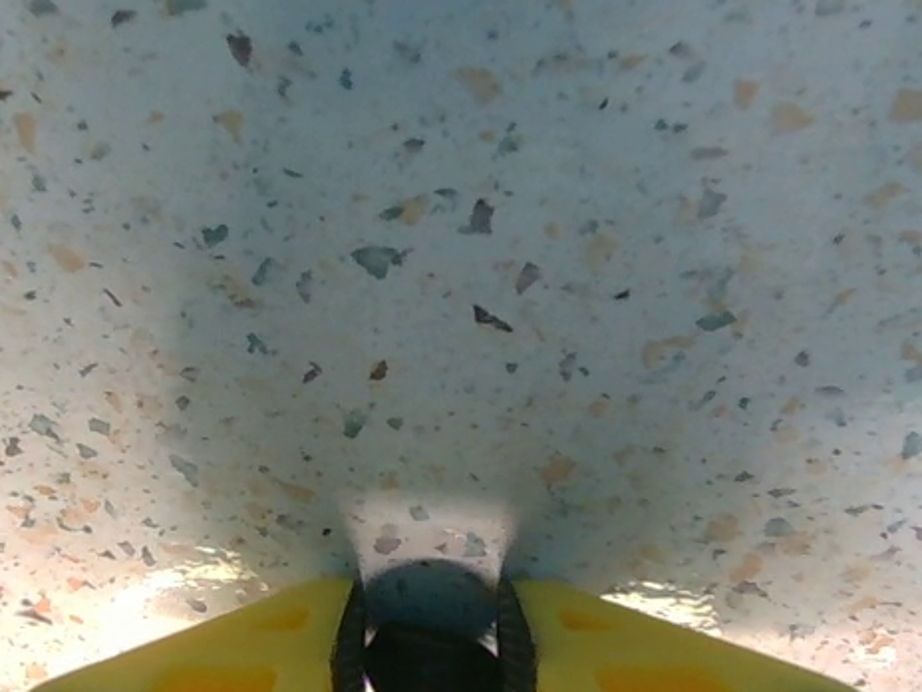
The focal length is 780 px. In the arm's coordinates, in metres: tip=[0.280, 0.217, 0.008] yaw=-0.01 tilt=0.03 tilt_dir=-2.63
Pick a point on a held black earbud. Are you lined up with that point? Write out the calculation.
Held black earbud: pixel (428, 667)
Where the gripper would land: (431, 617)
Gap right in the picture ≈ 0.000 m
Gap up in the picture ≈ -0.001 m
Picture right, in the arm's axes = (cos(yaw), sin(yaw)) = (cos(-0.01), sin(-0.01)) = (1.000, -0.010)
Picture up, in the arm's axes = (-sin(yaw), cos(yaw)) = (0.010, 1.000)
Move = gap right · picture right + gap up · picture up = 0.000 · (1.000, -0.010) + (-0.001) · (0.010, 1.000) = (0.000, -0.001) m
Target = tip + move = (0.280, 0.217) + (0.000, -0.001) = (0.280, 0.216) m
Length of the move = √(0.000² + (-0.001)²) = 0.001 m
Lined up (within 0.02 m)? 0.001 < 0.02, so yes
